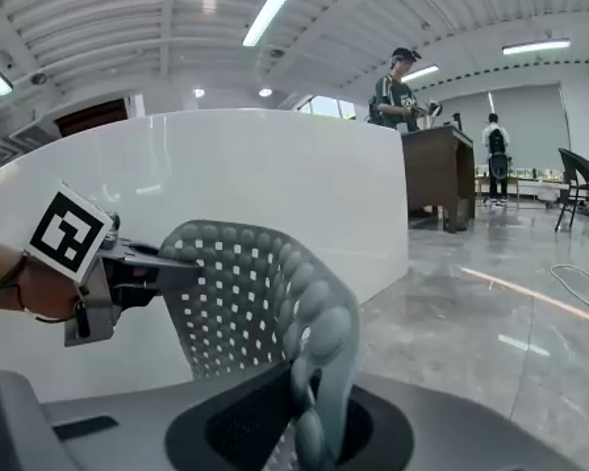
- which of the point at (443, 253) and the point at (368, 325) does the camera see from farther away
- the point at (443, 253)
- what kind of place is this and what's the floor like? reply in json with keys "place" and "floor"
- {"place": "large indoor room with a white ceiling and strip lights", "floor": "shiny grey"}
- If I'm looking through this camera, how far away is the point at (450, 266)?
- 751mm
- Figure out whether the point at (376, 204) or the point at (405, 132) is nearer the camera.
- the point at (376, 204)
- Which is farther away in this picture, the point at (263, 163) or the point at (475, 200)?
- the point at (475, 200)
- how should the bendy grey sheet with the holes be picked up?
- pinch it by its edge
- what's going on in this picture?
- a gripper is up close to a grey, flexible sheet full of holes and bumps, with a glossy white surface behind it and a couple of people further back in a bright room.
